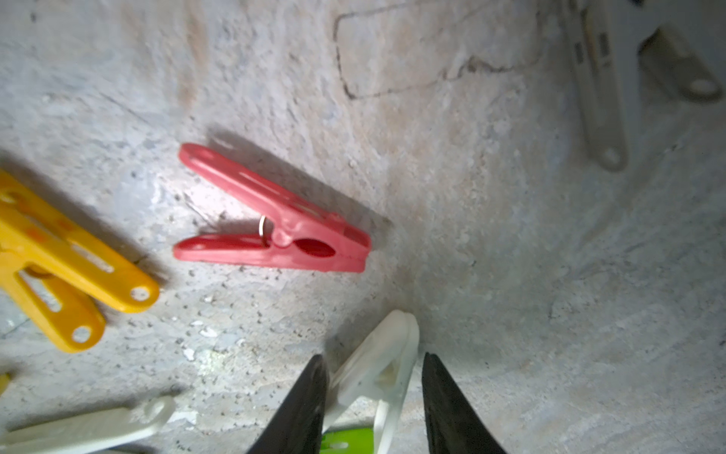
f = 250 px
How far are the worktop seen at (x=510, y=275) and the surface at (x=543, y=311) from each other in m?
Answer: 0.023 meters.
For the worktop seen at (x=510, y=275) and the pale clothespin seen at (x=600, y=78), which is farther from the camera?
A: the worktop B: the pale clothespin
Answer: A: the worktop
Could you estimate how far the red clothespin seen at (x=283, y=231) is from the camera?
A: 0.038 meters B: 0.070 meters C: 0.129 meters
Answer: B: 0.070 meters
i need the depth for the white clothespin seen at (x=380, y=369)
A: 0.151 meters B: 0.092 meters
Answer: B: 0.092 meters
Is the surface at (x=159, y=410) nearer than 0.05 meters to the camera or not?
A: No B: Yes
Answer: A: No
Report the depth value at the surface at (x=647, y=275).
A: 0.031 meters B: 0.055 meters C: 0.096 meters
Answer: C: 0.096 meters
